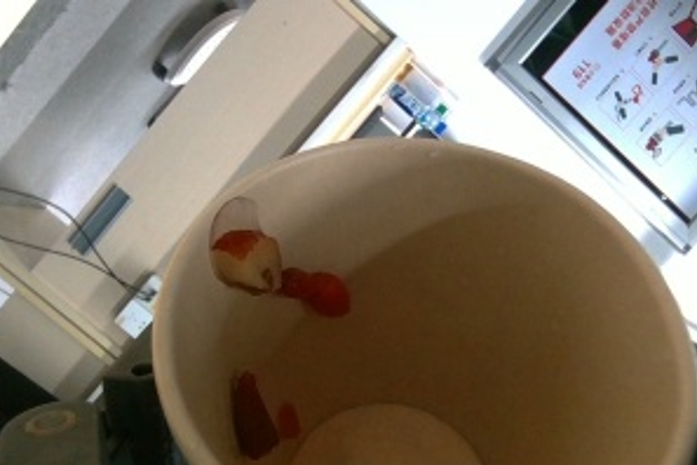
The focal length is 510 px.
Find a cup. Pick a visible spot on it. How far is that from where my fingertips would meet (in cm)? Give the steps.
Where the fingertips would meet: at (391, 311), depth ≈ 11.2 cm
Cup: at (512, 306), depth ≈ 10.8 cm
Ahead = object depth - fingertip depth = 10.8 - 11.2 = -0.4 cm
Right of the fingertips ≈ 2.6 cm
Down from the fingertips ≈ -0.1 cm
Distance = sqrt(ahead^2 + right^2 + down^2) = sqrt((-0.4)^2 + 2.6^2 + (-0.1)^2) = 2.6 cm
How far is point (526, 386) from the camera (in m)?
0.112
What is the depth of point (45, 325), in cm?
143.6
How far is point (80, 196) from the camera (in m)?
2.077
